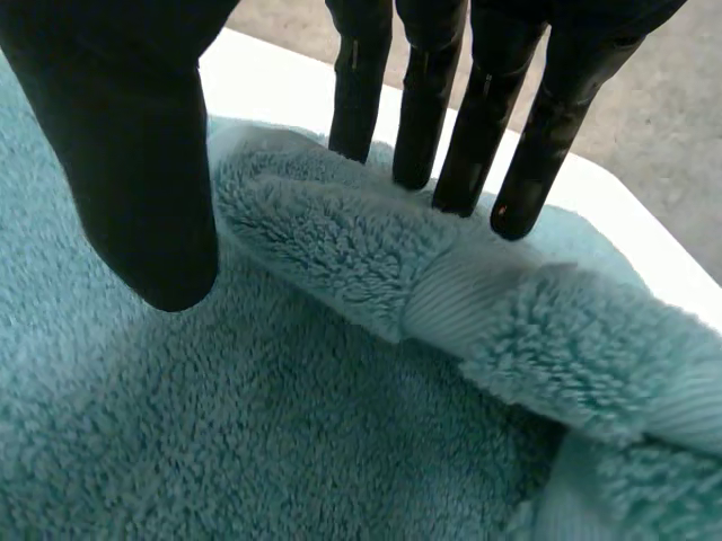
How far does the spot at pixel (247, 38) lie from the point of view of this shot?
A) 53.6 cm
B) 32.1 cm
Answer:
A) 53.6 cm
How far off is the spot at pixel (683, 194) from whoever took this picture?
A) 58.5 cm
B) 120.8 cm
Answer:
A) 58.5 cm
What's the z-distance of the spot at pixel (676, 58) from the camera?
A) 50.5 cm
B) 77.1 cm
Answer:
A) 50.5 cm
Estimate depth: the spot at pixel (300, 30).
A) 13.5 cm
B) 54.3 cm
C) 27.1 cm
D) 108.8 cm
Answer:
B) 54.3 cm
